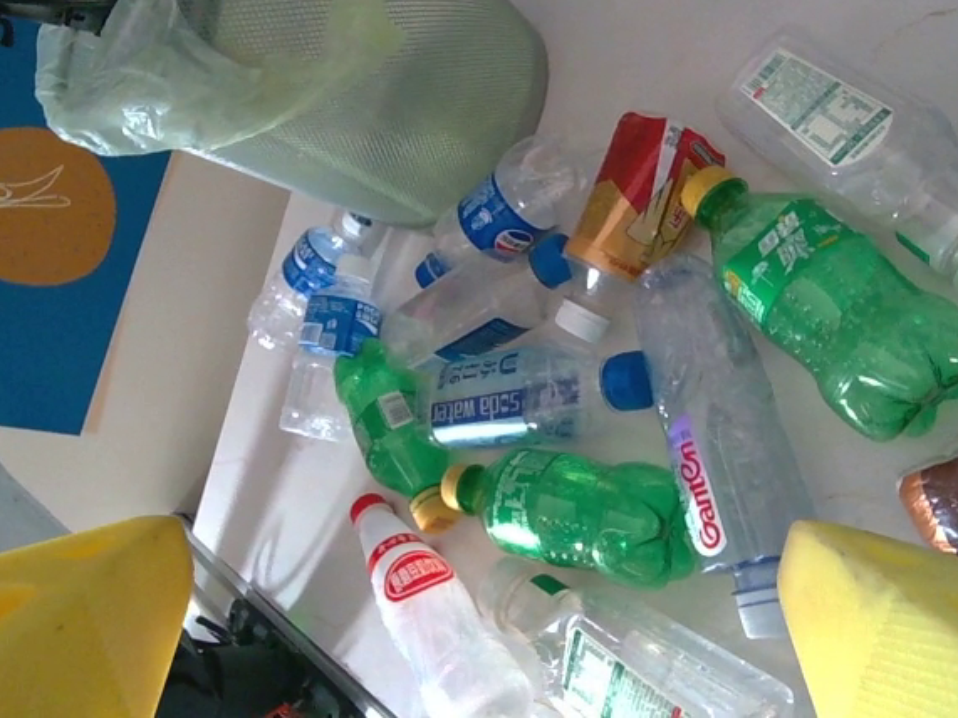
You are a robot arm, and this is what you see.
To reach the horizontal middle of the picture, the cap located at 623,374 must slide left.
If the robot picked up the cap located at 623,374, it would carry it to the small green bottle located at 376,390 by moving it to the left in the frame.
